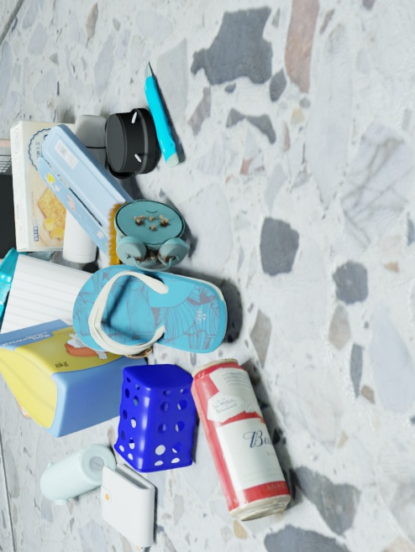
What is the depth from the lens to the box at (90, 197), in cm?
111.6
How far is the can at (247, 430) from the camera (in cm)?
84.2
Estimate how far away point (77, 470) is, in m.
1.246
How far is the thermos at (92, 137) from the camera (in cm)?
118.9
